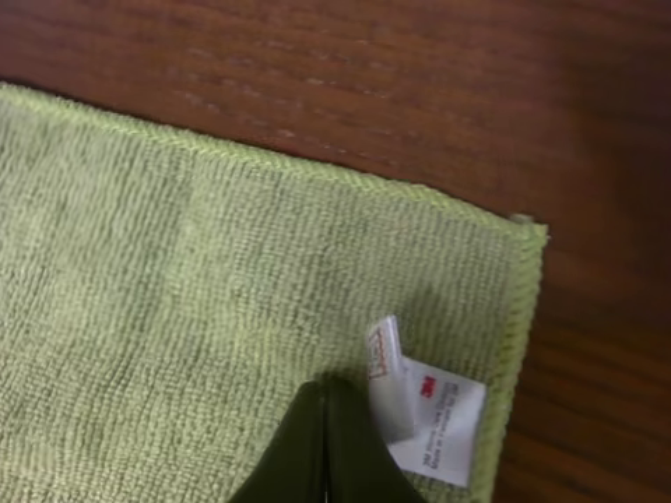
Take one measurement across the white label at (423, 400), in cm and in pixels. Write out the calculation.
Physical size ≈ 2.4 cm
Edges: (370, 390), (481, 412)
Size in pixels = √((481 - 370)² + (412 - 390)²) = 113 px
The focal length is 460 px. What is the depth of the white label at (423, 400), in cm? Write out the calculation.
Distance from the camera = focal length × physical size / size in pixels = 460 × 2.4 / 113 = 9.8 cm
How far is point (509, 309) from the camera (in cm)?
9.8
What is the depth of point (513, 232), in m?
0.100
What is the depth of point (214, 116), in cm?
11.4
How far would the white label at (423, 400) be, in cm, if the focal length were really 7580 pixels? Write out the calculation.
Distance from the camera = focal length × physical size / size in pixels = 7580 × 2.4 / 113 = 161.0 cm
